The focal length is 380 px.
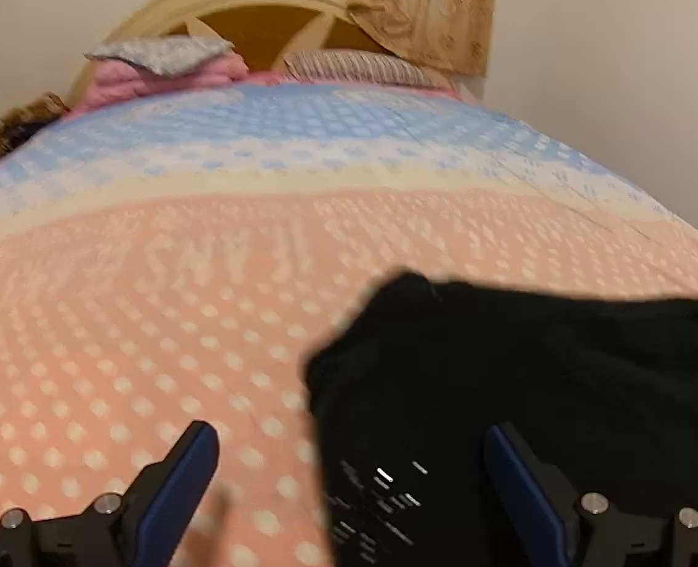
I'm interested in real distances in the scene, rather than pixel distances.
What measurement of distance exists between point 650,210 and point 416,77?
1.115 metres

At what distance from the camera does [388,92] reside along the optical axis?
3.823 feet

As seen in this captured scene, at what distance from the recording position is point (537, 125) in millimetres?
1903

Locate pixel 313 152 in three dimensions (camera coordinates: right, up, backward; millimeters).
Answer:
(-49, 185, -512)

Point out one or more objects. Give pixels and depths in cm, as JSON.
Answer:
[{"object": "headboard", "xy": [261, 24], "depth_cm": 137.4}]

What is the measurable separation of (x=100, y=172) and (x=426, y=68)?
167.0 centimetres

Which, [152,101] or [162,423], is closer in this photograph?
[162,423]

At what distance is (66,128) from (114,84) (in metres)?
0.311

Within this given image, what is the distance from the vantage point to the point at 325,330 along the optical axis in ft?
0.730

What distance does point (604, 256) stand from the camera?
308 mm

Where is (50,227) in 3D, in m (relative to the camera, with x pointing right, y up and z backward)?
(-0.325, 0.072, -0.318)

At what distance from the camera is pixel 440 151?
57.8 centimetres

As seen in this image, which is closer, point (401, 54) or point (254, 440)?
point (254, 440)

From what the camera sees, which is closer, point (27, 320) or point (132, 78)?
point (27, 320)

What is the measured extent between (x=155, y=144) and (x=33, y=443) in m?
0.538

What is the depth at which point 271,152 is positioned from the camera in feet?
1.640

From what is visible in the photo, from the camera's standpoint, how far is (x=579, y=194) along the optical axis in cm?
53.7

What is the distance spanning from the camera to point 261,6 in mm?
1324
